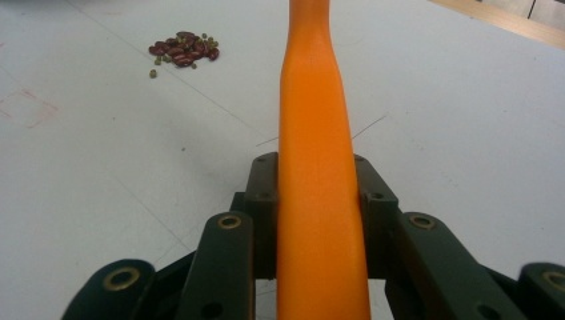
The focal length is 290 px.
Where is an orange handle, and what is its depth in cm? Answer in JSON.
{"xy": [323, 292], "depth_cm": 6.8}
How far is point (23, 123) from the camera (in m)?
0.214
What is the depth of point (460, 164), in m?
0.214
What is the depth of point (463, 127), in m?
0.237
